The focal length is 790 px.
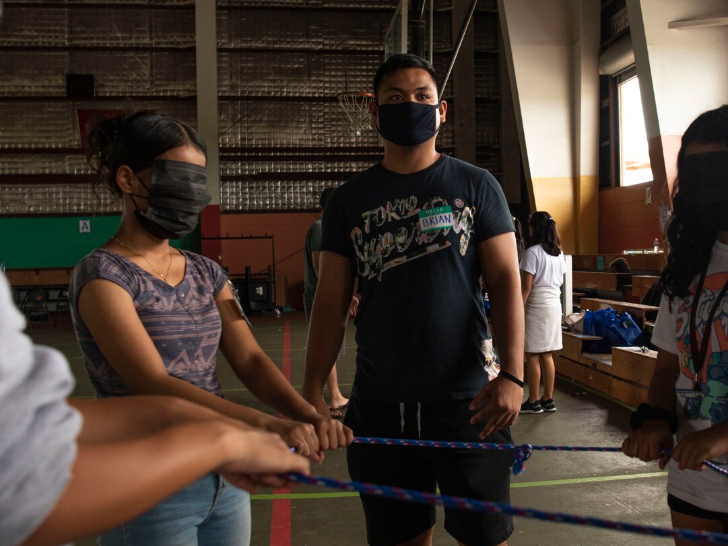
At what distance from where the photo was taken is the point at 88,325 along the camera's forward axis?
6.09ft

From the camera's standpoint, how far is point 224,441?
934 millimetres

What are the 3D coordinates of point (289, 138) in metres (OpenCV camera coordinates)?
(-1.55, -2.94, 17.68)

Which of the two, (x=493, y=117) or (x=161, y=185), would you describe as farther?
(x=493, y=117)

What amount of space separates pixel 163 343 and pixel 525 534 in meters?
2.62

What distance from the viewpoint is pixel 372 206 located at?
2462 millimetres

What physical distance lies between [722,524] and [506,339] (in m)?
0.94

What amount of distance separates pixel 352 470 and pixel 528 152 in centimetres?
1152

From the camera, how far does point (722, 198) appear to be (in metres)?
1.72

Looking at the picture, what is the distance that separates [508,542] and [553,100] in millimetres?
10957

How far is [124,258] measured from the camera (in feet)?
6.32

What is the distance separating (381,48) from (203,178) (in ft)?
52.2

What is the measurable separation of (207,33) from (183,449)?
17.5 m

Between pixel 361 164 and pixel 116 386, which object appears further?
pixel 361 164

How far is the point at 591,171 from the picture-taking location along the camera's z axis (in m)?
13.4

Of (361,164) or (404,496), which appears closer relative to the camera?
(404,496)

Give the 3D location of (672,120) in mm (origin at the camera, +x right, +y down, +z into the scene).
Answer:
(3736, -1865, 9134)

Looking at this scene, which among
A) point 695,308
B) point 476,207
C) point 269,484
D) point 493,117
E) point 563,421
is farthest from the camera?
point 493,117

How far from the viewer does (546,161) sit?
13.4 meters

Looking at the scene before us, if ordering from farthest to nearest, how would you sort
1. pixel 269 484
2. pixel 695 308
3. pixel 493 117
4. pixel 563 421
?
pixel 493 117 → pixel 563 421 → pixel 695 308 → pixel 269 484

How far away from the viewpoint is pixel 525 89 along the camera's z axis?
13317 mm

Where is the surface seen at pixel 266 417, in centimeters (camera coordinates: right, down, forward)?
(-18, 27, 152)

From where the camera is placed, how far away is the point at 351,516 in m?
4.43
